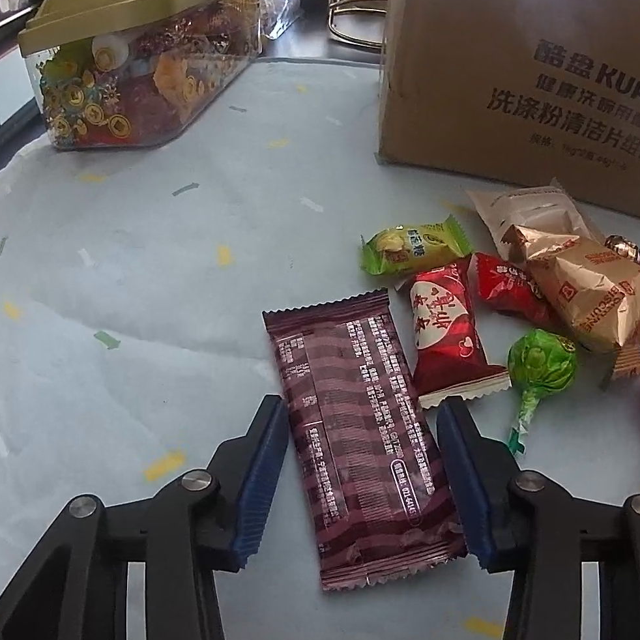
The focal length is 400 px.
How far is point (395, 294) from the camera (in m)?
0.16
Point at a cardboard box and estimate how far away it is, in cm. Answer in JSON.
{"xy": [549, 101], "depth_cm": 17.6}
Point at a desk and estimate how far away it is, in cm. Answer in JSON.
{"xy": [106, 317], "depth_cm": 13.8}
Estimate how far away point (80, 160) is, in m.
0.20
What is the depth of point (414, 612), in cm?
9.0
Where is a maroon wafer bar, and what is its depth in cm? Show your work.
Location: (360, 434)
Endpoints: (297, 453), (427, 425)
Size in the image = sqrt((427 - 297)^2 + (453 - 425)^2) = 133 px
True size: about 4.0 cm
Depth = focal length * true size / size in the image = 400 * 4.0 / 133 = 12.0 cm
